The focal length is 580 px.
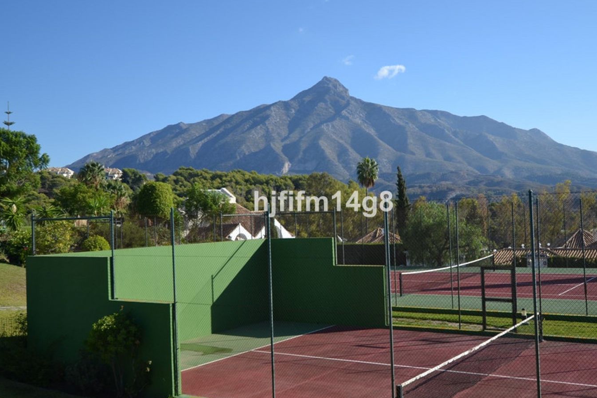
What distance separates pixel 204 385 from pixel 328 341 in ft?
16.6

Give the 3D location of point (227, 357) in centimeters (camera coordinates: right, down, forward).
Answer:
(-176, 392, 1453)

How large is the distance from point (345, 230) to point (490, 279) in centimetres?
2985

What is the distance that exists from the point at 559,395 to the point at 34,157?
5702 centimetres

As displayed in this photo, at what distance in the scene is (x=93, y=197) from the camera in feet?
126

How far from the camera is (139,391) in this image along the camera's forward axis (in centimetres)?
1127

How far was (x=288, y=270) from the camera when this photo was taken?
19.7m

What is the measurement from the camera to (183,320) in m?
16.6

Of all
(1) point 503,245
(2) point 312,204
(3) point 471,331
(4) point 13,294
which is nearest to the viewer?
(3) point 471,331

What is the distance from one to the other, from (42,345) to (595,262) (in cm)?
2427

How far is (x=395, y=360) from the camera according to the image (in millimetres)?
13692

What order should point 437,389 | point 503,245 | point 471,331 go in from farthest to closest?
point 503,245 → point 471,331 → point 437,389

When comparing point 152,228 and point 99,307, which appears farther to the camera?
point 152,228

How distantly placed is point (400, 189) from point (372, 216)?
36.6ft

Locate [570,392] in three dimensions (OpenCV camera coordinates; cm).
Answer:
(492, 350, 1035)

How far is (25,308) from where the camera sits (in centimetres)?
2020

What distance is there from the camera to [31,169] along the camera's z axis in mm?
58141

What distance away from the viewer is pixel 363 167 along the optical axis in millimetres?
58131

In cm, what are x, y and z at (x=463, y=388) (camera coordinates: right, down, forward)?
(309, 356, 1080)

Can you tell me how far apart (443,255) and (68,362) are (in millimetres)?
21944

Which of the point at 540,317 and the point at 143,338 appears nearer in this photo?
the point at 143,338

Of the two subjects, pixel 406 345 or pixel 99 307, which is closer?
pixel 99 307

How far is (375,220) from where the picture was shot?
149 feet
